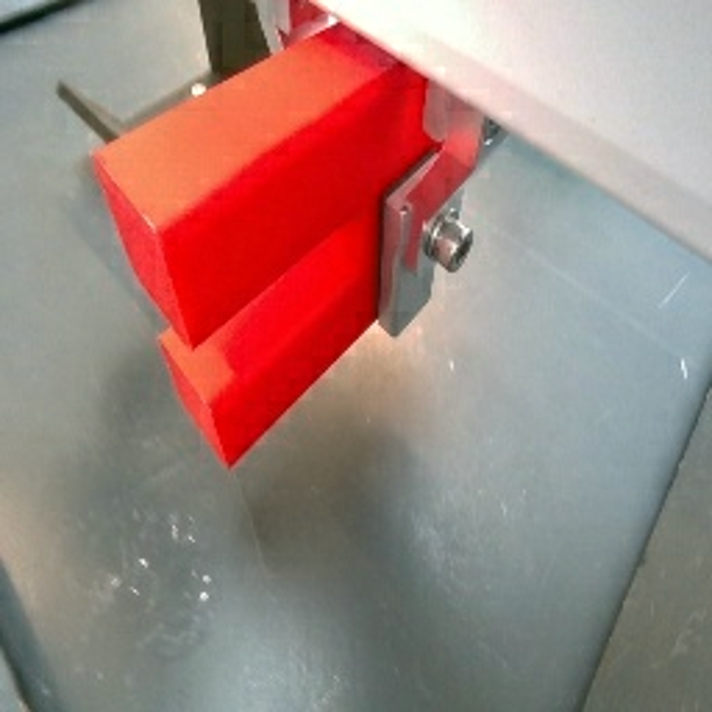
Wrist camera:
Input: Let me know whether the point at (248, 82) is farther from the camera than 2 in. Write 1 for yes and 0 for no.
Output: 1
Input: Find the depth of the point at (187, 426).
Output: approx. 0.183 m
